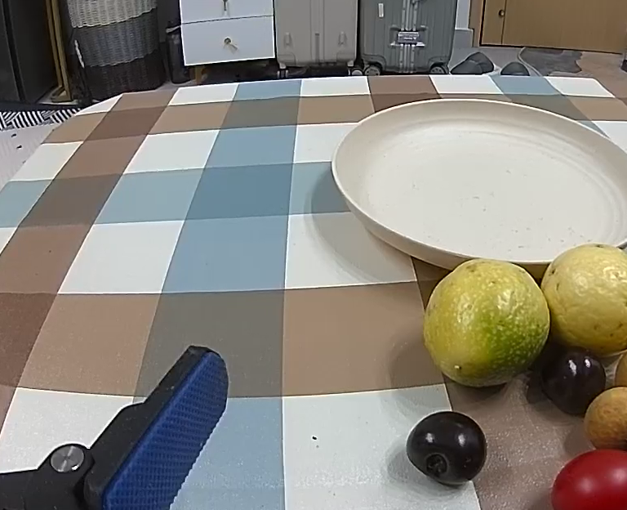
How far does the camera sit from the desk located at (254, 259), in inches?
The camera is separated from the desk located at (254, 259) by 10.6 in.
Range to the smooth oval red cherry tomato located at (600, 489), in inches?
The smooth oval red cherry tomato located at (600, 489) is at a depth of 4.8 in.
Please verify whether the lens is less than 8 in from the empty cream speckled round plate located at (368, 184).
Nope.
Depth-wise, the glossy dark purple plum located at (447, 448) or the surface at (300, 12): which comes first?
Weighing the glossy dark purple plum located at (447, 448) against the surface at (300, 12) for camera distance, the nearer is the glossy dark purple plum located at (447, 448).
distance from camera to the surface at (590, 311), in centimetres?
In this image, the depth of the surface at (590, 311) is roughly 16.7 cm.
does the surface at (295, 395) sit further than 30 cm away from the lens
Nope.
